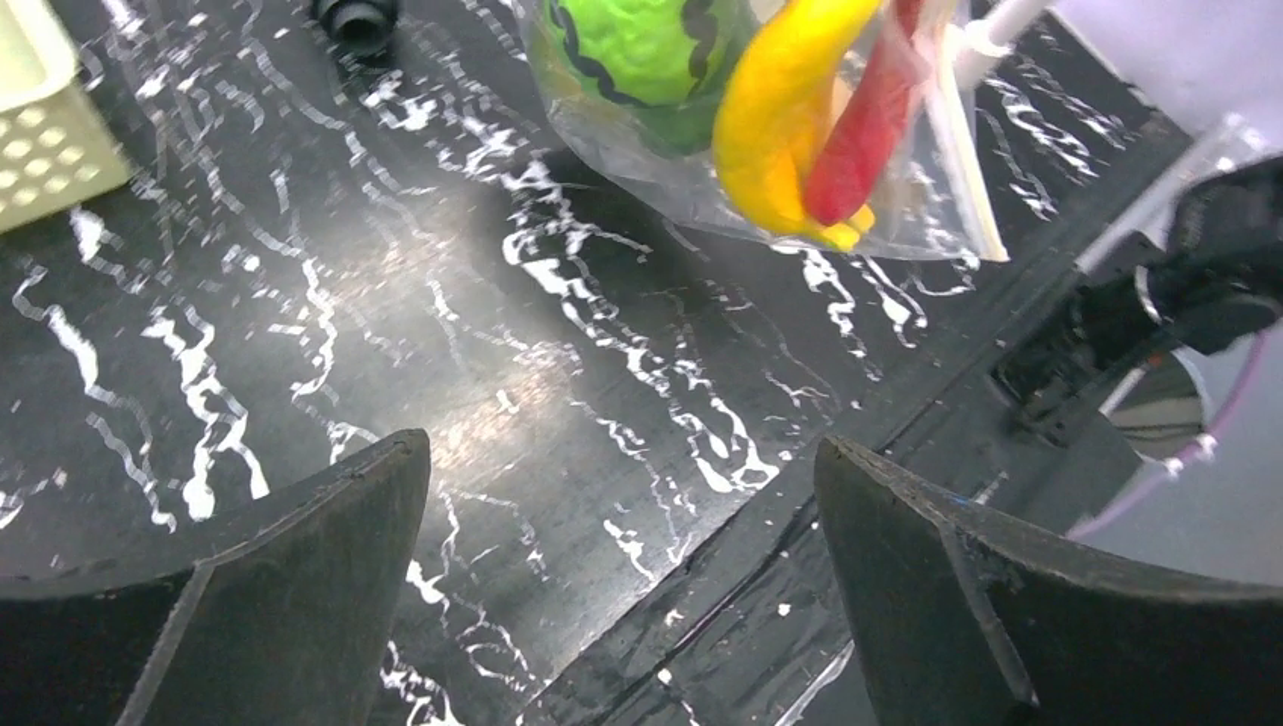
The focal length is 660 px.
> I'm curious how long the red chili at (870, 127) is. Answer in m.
Probably 0.084 meters.
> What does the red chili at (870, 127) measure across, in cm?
The red chili at (870, 127): about 2.9 centimeters.
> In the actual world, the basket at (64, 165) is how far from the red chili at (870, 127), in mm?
Looks like 398 millimeters.
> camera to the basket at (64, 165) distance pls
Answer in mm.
I'd estimate 329 millimeters.
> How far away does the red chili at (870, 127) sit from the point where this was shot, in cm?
About 29.3 centimeters from the camera.
